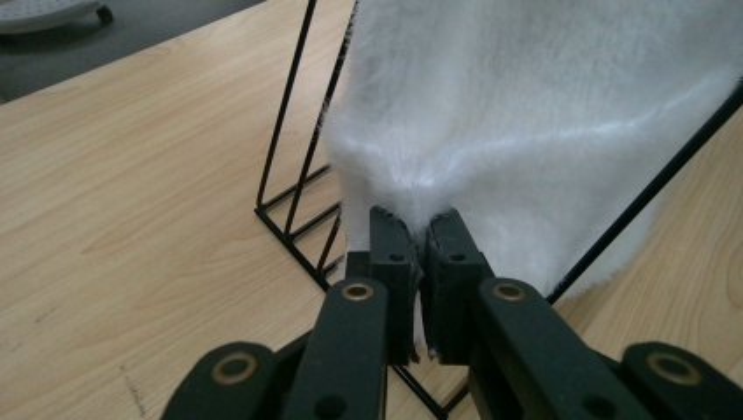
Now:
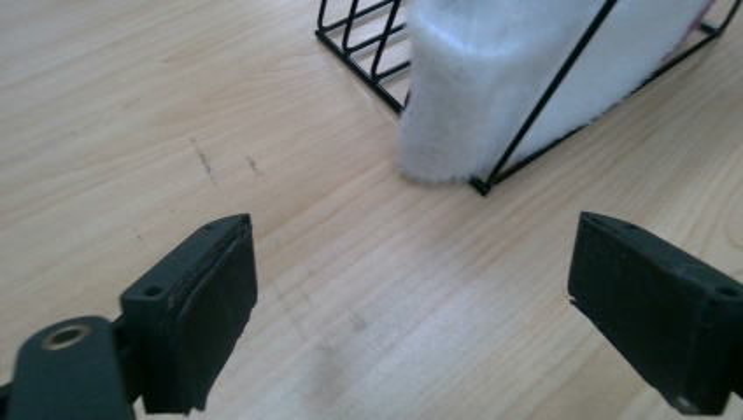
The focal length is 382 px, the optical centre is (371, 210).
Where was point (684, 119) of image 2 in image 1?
[616, 304]
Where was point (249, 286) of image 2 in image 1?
on the gripper
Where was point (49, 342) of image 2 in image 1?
on the gripper
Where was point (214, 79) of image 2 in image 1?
[145, 276]
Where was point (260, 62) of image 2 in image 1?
[196, 249]
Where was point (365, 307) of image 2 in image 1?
out of view
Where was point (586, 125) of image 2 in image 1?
hidden
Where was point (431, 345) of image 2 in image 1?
out of view
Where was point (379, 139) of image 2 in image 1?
hidden
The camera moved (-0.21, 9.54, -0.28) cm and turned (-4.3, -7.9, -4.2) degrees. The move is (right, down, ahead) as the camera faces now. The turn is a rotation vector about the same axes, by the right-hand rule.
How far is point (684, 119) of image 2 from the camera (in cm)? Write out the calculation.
In image 1: (616, 304)
Lens distortion: small
Corrected for the turn = (616, 304) rotated by (4.3, 7.9, 4.2) degrees = (685, 303)
Disparity in y = 303 − 119 = 184 px
Pixels from centre = 303 − 210 = 93 px
Depth = (focal length × move down − pixels from centre × move ahead) / disparity = (382 × 9.54 − 93 × (-0.28)) / 184 = (3644.28 − (-26.04)) / 184 = 3670.32 / 184 = 19.9 cm
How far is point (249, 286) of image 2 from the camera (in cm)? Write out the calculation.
In image 1: it moves with the camera, so can't triangulate
Depth by eye ≈ 8.8 cm
